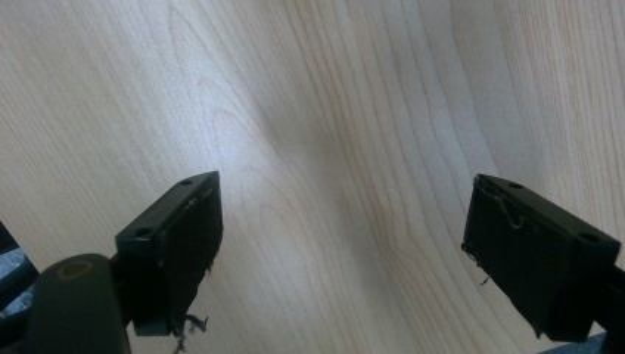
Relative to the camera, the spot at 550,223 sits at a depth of 3 inches.
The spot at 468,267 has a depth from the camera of 7 inches.
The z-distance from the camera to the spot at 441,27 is 5 inches.
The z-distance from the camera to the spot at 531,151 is 6 inches.
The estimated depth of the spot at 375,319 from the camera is 7 inches.
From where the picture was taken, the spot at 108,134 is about 6 inches away.
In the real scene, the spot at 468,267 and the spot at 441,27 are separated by 5 inches, point to point.
